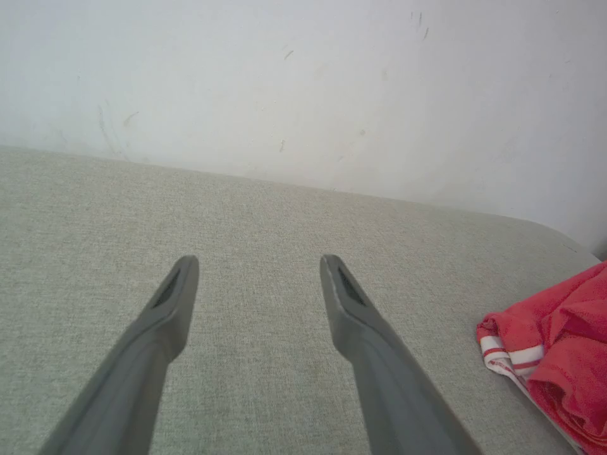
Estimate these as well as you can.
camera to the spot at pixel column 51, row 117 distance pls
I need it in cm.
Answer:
Looks like 39.4 centimetres.
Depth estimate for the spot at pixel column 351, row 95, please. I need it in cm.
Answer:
Maybe 47.7 centimetres.
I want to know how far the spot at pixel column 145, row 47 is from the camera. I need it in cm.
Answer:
It's 36.9 centimetres away.
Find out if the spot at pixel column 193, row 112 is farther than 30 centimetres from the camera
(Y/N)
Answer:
Y
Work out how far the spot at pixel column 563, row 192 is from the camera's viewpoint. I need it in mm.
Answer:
744 millimetres or so.
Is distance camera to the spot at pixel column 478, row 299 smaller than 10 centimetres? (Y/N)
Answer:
N
